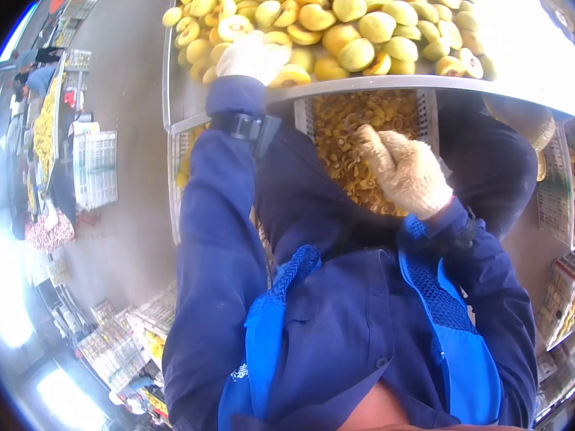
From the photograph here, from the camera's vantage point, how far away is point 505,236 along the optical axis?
25.1 centimetres

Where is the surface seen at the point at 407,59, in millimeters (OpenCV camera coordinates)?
(198, -266, 265)

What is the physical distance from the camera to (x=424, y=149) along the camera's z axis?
9.39 inches

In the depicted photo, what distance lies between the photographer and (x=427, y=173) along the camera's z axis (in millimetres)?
229

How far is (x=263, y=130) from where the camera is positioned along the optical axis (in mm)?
318

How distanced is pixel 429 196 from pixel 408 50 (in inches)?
10.11

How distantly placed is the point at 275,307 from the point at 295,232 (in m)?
0.184

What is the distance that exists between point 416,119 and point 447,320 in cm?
57.2

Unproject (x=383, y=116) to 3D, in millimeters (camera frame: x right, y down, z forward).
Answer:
(269, -280, 539)

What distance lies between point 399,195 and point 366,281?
4.72 inches

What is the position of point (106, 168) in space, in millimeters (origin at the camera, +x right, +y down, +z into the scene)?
(-1275, -317, 1136)

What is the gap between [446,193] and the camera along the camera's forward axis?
9.25 inches

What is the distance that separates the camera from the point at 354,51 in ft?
0.897

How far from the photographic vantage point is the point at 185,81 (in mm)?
443

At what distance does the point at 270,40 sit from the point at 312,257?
0.421 m

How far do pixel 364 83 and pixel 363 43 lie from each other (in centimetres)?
7.2

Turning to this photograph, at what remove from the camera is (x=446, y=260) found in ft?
0.866

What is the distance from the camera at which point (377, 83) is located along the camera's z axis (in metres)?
0.291
